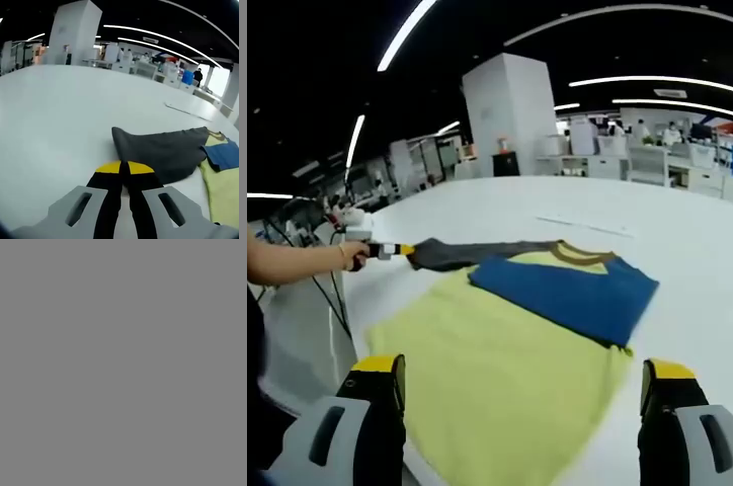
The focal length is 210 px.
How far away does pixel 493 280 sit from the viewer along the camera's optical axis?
380 millimetres

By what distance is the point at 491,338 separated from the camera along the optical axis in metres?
0.270

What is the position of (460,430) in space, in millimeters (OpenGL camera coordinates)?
(-40, -191, -158)

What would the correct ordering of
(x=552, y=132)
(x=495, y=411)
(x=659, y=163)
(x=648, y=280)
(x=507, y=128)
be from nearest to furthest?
1. (x=495, y=411)
2. (x=648, y=280)
3. (x=659, y=163)
4. (x=507, y=128)
5. (x=552, y=132)

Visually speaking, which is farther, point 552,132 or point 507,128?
point 552,132

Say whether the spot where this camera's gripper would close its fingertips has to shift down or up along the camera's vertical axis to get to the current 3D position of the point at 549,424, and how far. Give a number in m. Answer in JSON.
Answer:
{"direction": "down", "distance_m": 0.107}

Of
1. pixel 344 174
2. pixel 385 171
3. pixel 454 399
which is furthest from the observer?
pixel 385 171

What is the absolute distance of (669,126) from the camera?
3760 millimetres

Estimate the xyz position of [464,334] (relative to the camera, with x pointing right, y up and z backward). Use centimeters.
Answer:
(-4.0, -13.1, -28.9)

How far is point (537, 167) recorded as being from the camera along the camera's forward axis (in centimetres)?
297.1

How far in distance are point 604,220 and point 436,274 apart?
45.1cm

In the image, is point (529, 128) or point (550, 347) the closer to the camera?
point (550, 347)

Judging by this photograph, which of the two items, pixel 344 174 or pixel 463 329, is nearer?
pixel 463 329

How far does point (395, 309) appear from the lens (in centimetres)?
38.5

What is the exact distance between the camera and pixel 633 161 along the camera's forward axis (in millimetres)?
1761

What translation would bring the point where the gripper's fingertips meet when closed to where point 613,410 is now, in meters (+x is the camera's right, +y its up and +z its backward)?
(0.086, -0.096, -0.014)

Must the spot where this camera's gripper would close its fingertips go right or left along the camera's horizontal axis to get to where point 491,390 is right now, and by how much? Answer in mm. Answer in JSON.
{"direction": "left", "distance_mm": 31}

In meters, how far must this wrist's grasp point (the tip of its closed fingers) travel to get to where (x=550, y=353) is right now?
0.131

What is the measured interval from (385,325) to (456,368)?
182 millimetres

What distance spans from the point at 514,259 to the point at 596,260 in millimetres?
161

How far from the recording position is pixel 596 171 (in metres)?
2.145

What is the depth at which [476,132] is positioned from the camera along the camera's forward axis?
126.58 inches

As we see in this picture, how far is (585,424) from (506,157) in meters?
2.995

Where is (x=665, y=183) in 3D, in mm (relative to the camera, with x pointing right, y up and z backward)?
(1700, 643, -1548)

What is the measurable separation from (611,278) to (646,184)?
76.4 cm

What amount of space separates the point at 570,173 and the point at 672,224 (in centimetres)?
266.8

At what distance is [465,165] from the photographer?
2131mm
